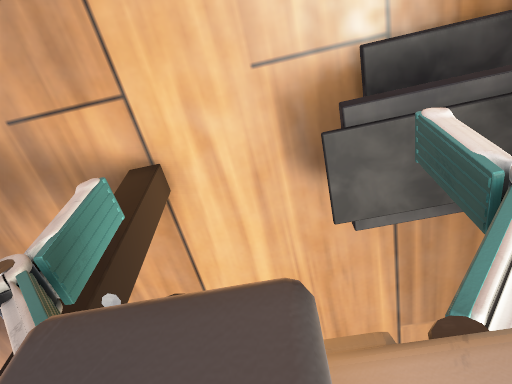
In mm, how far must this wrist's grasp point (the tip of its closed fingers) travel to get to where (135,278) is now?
197

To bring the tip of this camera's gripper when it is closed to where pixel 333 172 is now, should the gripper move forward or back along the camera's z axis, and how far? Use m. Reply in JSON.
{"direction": "forward", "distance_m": 0.148}

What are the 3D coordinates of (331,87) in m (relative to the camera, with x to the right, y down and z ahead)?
(0.080, -0.111, 0.386)

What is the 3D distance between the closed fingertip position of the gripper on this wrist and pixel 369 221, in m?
0.217

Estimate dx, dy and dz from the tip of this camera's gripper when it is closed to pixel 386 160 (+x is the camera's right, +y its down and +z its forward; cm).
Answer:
(11.2, -1.6, 14.2)

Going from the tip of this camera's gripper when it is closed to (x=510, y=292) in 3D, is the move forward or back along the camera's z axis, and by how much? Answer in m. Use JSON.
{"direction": "back", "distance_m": 0.093}

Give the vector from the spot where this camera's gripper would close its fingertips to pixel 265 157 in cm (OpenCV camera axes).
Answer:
(1.0, -2.9, 25.5)

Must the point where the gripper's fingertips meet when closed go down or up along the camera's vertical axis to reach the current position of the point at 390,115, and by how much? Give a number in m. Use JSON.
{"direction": "up", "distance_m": 0.052}

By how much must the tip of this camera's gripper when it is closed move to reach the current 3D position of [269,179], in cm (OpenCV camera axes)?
(1.5, -0.4, 27.0)

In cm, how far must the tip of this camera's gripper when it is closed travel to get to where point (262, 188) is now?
27.6

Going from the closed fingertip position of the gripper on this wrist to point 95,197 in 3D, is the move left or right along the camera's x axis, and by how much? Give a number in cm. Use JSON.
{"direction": "left", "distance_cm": 7.3}

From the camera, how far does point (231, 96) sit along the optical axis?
390 millimetres

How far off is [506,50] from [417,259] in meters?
0.280

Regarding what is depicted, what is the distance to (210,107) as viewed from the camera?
0.396 m

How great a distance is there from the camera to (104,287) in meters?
0.266

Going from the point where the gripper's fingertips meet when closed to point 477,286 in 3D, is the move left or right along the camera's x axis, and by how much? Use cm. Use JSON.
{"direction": "right", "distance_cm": 4.6}

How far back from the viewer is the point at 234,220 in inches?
18.62

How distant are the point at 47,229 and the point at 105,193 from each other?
0.116ft

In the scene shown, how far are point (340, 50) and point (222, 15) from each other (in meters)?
0.122

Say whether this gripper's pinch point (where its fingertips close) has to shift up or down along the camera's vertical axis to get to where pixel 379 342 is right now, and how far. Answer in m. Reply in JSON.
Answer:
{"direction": "down", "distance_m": 0.035}
